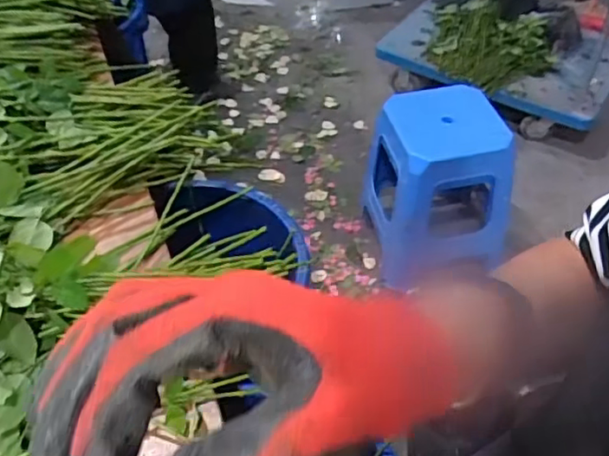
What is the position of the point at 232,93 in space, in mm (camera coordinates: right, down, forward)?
(-291, -564, 2442)

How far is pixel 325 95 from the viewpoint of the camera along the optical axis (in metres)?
2.490

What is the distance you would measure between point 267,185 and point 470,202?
692 mm

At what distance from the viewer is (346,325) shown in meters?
0.222

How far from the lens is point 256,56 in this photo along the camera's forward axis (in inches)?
106.95

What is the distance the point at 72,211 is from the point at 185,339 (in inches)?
30.66

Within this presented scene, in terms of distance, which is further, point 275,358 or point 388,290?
point 388,290

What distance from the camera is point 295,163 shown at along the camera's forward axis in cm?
210.9

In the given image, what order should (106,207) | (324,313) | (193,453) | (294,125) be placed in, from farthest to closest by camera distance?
1. (294,125)
2. (106,207)
3. (324,313)
4. (193,453)

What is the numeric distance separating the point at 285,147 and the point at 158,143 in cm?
122.8

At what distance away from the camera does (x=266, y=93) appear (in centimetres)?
247.2

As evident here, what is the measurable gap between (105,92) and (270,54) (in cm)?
180.3

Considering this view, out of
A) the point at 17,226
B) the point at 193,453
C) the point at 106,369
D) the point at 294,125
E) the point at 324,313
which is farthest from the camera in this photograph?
the point at 294,125

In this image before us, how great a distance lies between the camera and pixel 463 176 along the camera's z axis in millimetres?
1473

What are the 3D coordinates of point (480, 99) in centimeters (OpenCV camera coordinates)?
(51.8, -37.6, 164.7)

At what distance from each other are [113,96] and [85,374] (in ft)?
3.114

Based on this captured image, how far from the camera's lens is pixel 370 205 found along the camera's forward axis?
190.9 cm

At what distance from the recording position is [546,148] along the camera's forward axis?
2.448m

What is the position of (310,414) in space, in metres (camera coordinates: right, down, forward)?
(0.002, 0.059, 0.184)

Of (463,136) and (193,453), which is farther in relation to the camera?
(463,136)

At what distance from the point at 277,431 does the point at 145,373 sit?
4.4 cm

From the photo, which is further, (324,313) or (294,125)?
(294,125)

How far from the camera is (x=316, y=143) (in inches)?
87.42
